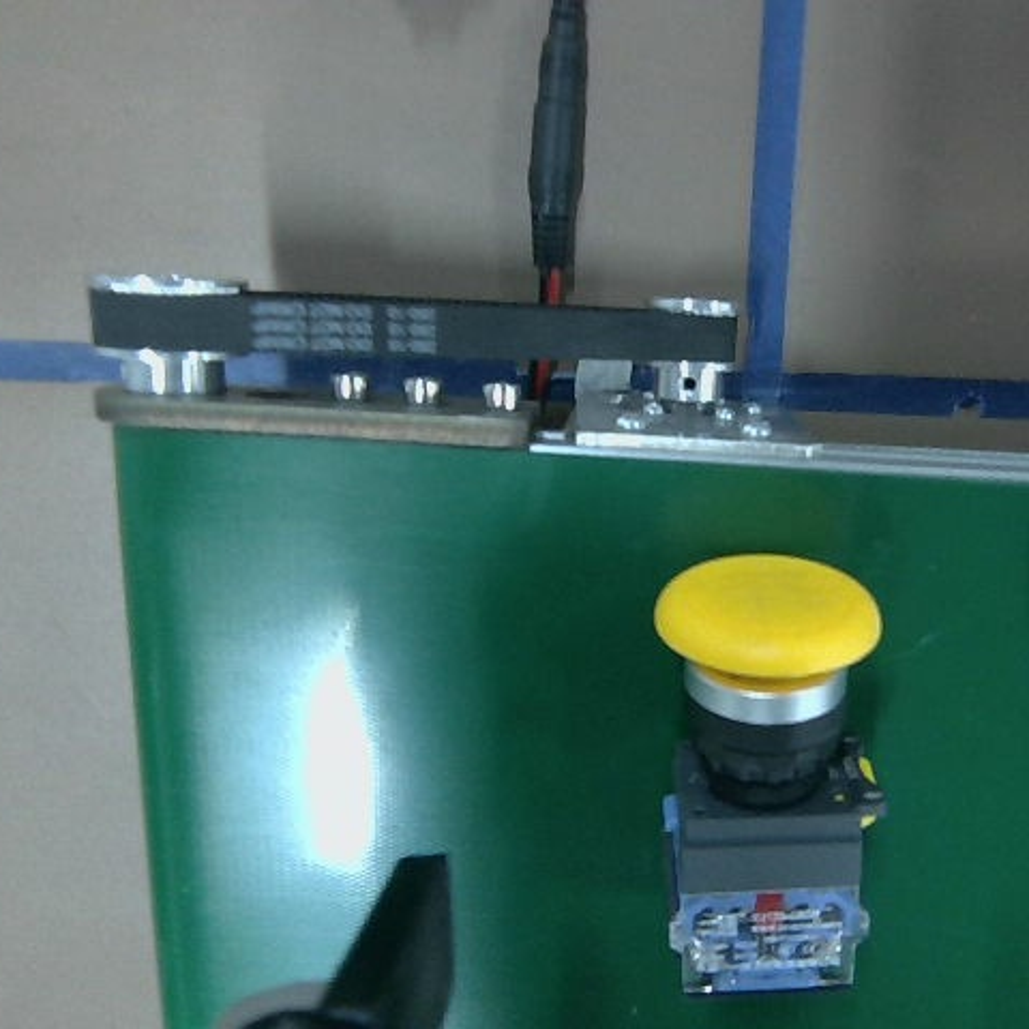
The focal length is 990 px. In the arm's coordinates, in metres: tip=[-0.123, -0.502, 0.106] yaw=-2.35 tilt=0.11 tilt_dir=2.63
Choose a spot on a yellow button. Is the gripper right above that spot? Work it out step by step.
Yellow button: pixel (762, 616)
Where the gripper would land: (723, 800)
Gap right in the image ≈ 0.007 m
Gap up in the image ≈ 0.035 m
Image right, in the arm's axes = (cos(yaw), sin(yaw)) = (cos(-2.35), sin(-2.35)) = (-0.703, -0.711)
Image up, in the arm's axes = (-sin(yaw), cos(yaw)) = (0.711, -0.703)
Move = gap right × image right + gap up × image up = 0.007 × (-0.703, -0.711) + 0.035 × (0.711, -0.703) = (0.020, -0.030) m
Target = tip + move = (-0.123, -0.502) + (0.020, -0.030) = (-0.103, -0.532) m
Length of the move = √(0.020² + (-0.030)²) = 0.036 m
Lined up (within 0.02 m)? 0.036 ≥ 0.02, so no
